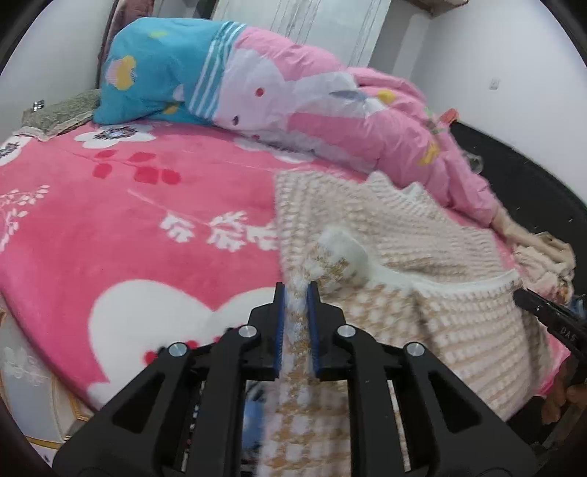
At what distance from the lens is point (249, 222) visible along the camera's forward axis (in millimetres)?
250

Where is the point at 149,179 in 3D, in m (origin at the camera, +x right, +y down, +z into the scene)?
(-0.201, -0.075, 0.257)

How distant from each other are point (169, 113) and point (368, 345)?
0.705m

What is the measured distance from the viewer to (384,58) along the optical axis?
6.554 ft

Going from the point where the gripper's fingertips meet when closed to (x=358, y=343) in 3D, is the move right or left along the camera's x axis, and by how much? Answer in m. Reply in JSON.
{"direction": "right", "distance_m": 0.023}

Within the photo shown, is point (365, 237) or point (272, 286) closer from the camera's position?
point (272, 286)

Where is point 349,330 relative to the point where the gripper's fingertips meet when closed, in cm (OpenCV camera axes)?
(2.1, 0.1, -5.3)

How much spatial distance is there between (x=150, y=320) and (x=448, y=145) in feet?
2.492

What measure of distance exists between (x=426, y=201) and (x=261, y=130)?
0.405 meters

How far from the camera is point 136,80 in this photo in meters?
0.362

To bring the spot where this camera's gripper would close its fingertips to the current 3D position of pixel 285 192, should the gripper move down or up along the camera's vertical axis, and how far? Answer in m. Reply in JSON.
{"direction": "up", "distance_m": 0.082}

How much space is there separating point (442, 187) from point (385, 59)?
8.501ft

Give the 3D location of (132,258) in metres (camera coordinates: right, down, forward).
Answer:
(-0.142, 0.021, 0.158)

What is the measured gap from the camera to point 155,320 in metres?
0.128

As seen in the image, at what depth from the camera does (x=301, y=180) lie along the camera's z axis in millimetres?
274

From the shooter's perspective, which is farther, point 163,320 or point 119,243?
point 119,243

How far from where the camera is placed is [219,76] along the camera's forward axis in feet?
1.366

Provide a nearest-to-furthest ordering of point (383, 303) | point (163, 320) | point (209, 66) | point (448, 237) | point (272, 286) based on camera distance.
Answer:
1. point (163, 320)
2. point (383, 303)
3. point (272, 286)
4. point (448, 237)
5. point (209, 66)

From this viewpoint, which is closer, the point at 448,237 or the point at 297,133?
the point at 448,237

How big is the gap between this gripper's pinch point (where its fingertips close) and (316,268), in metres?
0.026

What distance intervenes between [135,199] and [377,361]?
11.04 inches

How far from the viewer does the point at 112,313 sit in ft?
0.381

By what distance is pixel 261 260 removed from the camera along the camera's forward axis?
0.209 metres

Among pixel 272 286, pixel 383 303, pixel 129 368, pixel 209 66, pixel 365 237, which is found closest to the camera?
pixel 129 368

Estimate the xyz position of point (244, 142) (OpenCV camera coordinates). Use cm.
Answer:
(-12.2, -22.1, 50.5)

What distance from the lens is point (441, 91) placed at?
1490mm

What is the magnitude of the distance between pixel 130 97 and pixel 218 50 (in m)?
0.265
